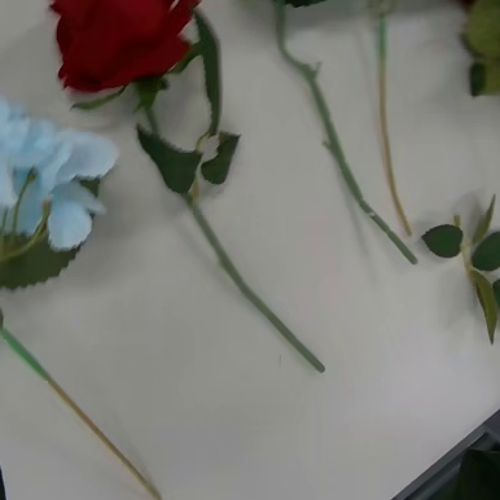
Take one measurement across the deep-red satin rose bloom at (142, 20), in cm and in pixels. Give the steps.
Actual size ≈ 8.1 cm
Endpoints: (57, 33), (190, 13)
Size in pixels = √((190 − 57)² + (33 − 13)²) = 134 px
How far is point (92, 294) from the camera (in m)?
0.321
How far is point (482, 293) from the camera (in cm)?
42.7
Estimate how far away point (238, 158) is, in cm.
35.8
